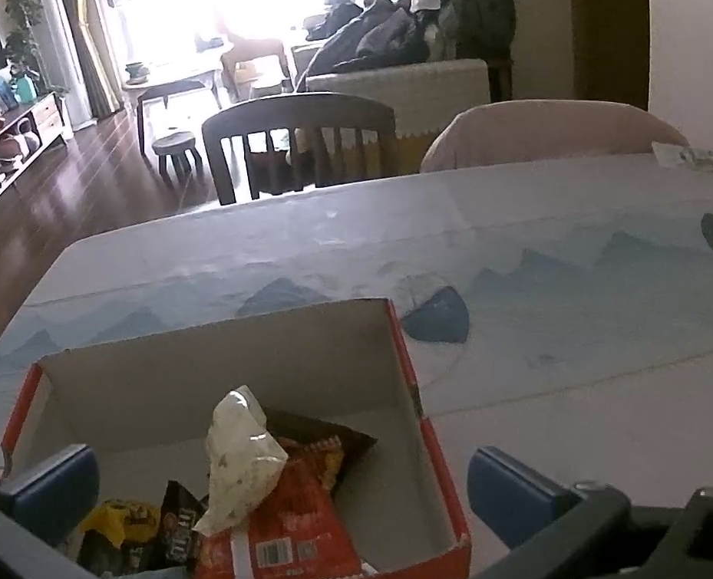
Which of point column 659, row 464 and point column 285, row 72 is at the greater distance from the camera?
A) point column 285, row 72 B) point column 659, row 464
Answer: A)
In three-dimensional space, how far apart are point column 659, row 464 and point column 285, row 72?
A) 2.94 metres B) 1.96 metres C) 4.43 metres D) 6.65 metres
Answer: C)
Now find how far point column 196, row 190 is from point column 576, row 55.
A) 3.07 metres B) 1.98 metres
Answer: B)
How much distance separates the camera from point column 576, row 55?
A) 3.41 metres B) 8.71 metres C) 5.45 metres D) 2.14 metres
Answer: D)
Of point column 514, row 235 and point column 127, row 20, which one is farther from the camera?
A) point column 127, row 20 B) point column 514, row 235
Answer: A)
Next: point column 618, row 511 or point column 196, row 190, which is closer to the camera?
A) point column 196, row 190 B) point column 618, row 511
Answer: B)
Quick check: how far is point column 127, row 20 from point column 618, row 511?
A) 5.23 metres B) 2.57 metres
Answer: A)
